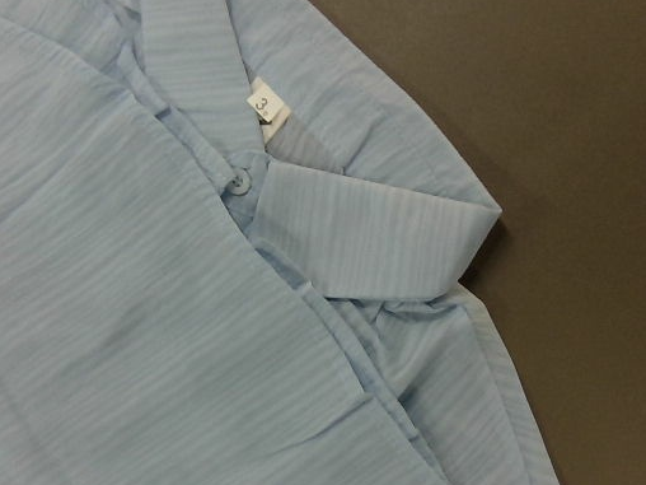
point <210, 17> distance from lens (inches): 11
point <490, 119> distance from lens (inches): 10
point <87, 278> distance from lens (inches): 11
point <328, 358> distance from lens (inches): 10
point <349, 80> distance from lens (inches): 10
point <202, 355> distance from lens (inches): 11
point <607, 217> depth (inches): 9
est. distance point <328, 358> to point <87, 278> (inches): 5
